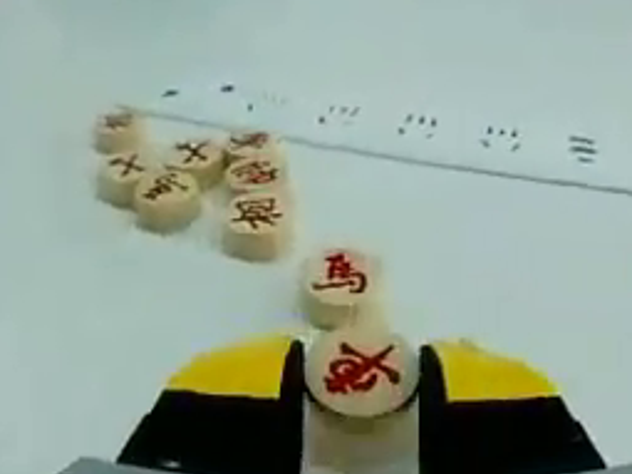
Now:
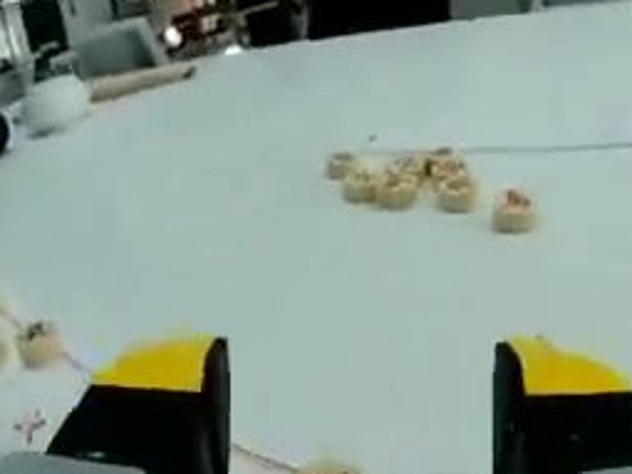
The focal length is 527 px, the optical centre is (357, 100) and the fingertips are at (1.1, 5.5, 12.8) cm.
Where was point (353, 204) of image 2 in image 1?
[104, 204]
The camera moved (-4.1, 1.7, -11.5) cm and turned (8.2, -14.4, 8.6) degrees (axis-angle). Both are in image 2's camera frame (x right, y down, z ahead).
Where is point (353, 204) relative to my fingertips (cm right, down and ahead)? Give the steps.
In image 1: (104, 204)
Lens distortion: large, but it mostly cancels out here
Without the rotation = (104, 204) rotated by (-8.2, 14.4, -8.6) degrees = (268, 300)
Shift in y = 300 − 204 = 96 px
Pixels from centre = 300 − 100 = 200 px
Depth = (focal length × move down − pixels from centre × move ahead) / shift = (527 × 1.7 − 200 × (-11.5)) / 96 = (895.9 − (-2300)) / 96 = 3195.9 / 96 = 33.3 cm
Right of the camera = (x − centre x) × depth / focal length = (353 − 357) × 33.3 / 527 = -0.3 cm
Down from the camera = (y − centre y) × depth / focal length = (204 − 100) × 33.3 / 527 = 6.6 cm
From the fingertips = (right, down, depth) − fingertips = (-0.3, 6.6, 33.3) − (1.1, 5.5, 12.8) = (-1.4, 1.1, 20.5) cm
Is that point where the fingertips would close? no
